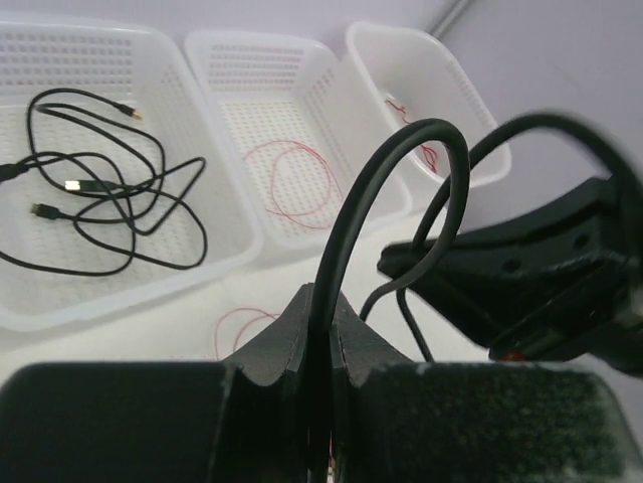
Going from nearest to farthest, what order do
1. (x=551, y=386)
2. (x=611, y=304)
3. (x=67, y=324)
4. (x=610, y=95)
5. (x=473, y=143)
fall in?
(x=551, y=386), (x=611, y=304), (x=67, y=324), (x=610, y=95), (x=473, y=143)

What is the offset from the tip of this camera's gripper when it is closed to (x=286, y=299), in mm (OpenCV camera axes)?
(-51, 56, 412)

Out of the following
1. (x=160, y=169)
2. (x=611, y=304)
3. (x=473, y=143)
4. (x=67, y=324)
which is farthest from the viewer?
(x=473, y=143)

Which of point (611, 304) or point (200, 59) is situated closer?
point (611, 304)

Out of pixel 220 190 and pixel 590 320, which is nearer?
pixel 590 320

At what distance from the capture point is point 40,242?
0.440 m

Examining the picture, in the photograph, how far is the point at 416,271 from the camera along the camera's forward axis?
22.6 cm

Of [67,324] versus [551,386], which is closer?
[551,386]

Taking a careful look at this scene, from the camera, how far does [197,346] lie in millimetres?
479

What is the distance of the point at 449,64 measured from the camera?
790 mm

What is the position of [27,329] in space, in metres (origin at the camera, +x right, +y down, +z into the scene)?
(-0.245, 0.068, 0.323)

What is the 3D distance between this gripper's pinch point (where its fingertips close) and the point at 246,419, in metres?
0.105

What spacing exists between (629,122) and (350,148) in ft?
1.440

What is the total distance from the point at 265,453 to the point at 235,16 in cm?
63.2

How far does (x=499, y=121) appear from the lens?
2.512ft

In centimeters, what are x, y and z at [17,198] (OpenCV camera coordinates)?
(-34.9, -5.6, 44.5)

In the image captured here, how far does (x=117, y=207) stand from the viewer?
0.485 m

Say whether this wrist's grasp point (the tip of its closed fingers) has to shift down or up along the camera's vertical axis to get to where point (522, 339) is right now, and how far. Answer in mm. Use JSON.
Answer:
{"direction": "down", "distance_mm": 31}

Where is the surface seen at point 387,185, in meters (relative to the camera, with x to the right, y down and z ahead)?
(0.102, -0.100, 0.634)

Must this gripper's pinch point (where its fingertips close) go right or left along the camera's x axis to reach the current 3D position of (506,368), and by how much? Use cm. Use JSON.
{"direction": "right", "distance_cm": 1.8}

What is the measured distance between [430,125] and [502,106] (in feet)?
2.442

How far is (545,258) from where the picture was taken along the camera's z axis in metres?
0.182

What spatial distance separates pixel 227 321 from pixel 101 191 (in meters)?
0.222

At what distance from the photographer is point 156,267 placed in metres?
0.490

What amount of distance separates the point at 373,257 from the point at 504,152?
33.0cm

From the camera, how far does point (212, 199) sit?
0.505m
